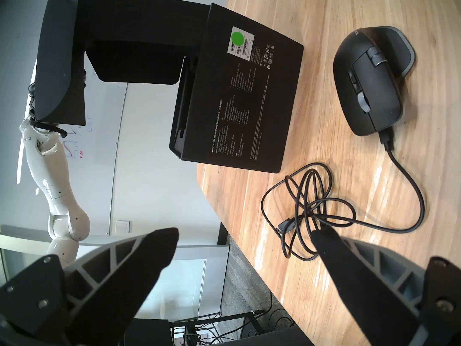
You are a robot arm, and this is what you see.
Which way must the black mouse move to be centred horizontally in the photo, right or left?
left
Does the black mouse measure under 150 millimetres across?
Yep.
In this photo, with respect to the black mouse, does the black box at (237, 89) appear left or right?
left
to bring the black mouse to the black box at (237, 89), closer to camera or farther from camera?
farther
